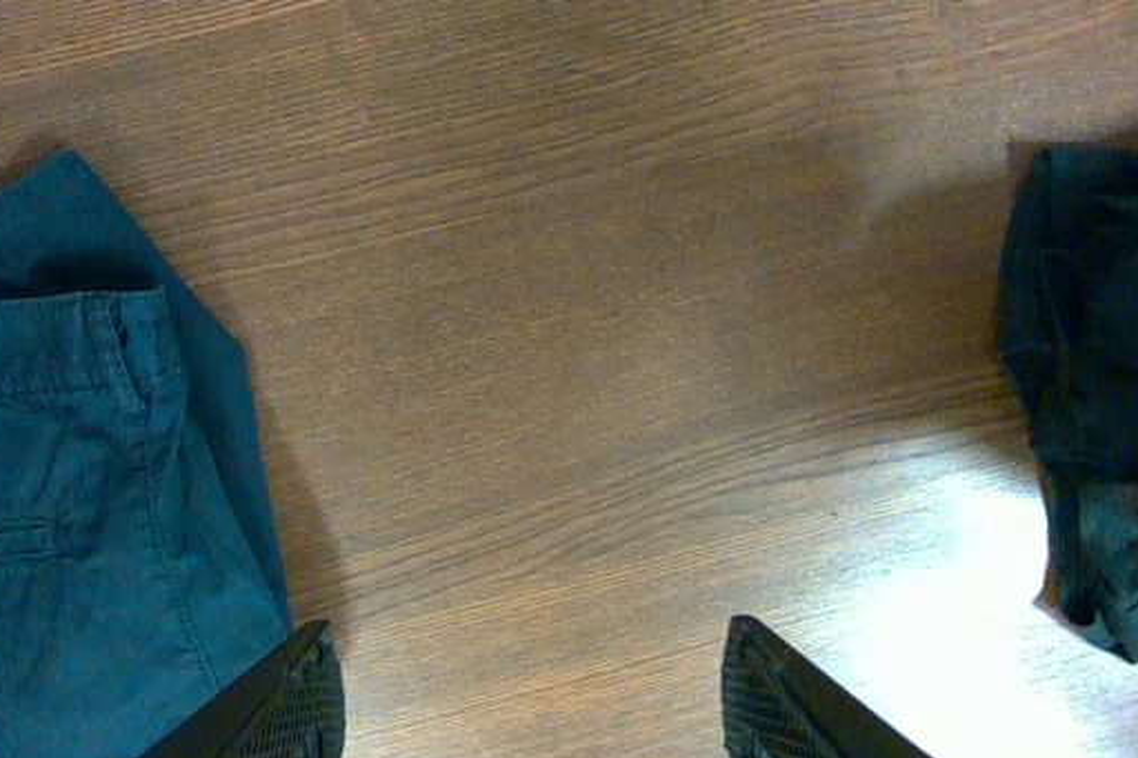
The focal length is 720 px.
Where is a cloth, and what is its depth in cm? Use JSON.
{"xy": [1125, 243], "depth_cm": 31.6}
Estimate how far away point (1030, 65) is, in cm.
32.7
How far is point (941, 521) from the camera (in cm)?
35.9
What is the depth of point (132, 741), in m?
0.31
